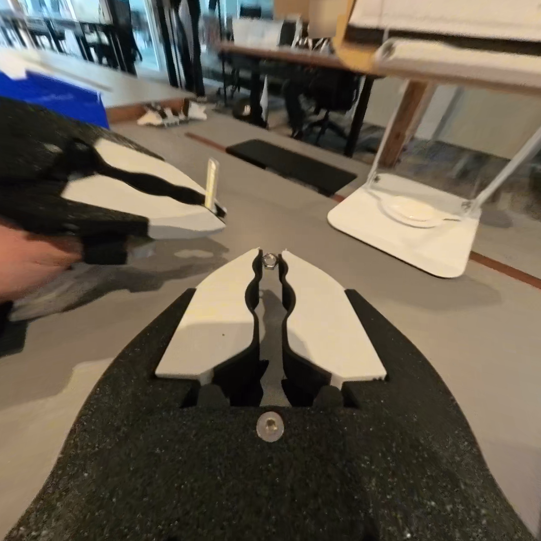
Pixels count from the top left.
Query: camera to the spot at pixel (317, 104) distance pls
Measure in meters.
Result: 2.299 m.
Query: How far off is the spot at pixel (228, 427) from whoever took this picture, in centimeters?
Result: 4.8 cm.
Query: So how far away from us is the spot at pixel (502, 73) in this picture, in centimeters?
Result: 19.4 cm.
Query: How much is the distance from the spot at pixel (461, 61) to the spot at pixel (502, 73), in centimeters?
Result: 3.5 cm.
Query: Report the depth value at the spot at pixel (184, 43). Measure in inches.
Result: 102.9 in.
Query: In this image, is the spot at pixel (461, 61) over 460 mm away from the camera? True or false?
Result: False.
